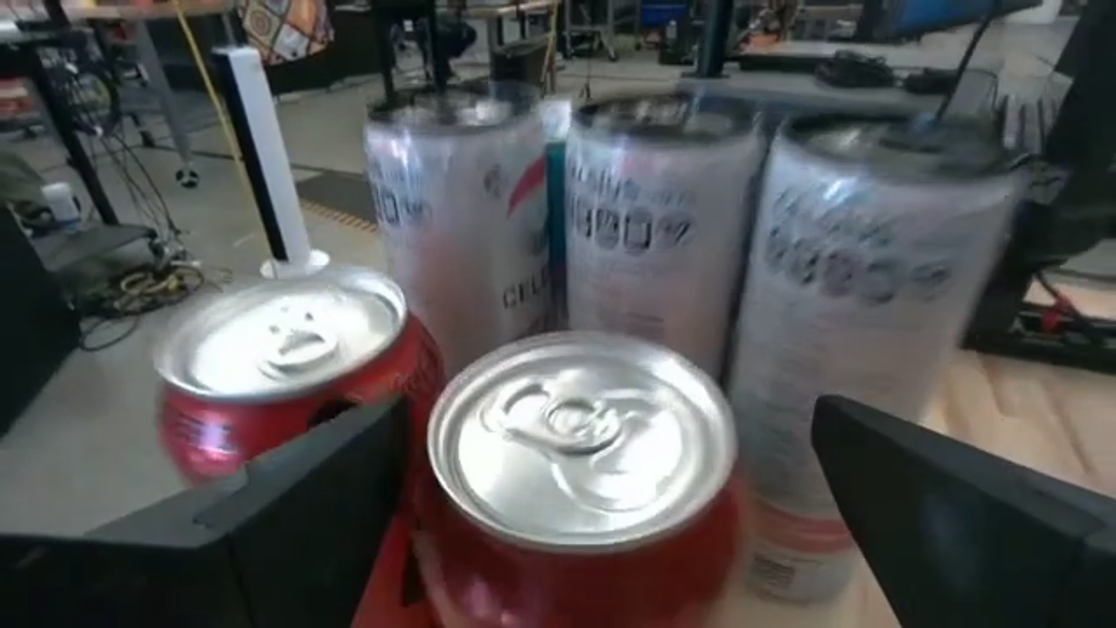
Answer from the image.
(1) For a narrow frame that holds only half the photo, right or left, which half should go in so the can near (893, 191) is excluded?
(1) right
(2) left
Solution: 2
(2) Is it untrue that the silver lid near (583, 436) is not left of the can near (893, 191)?
(1) yes
(2) no
Solution: 1
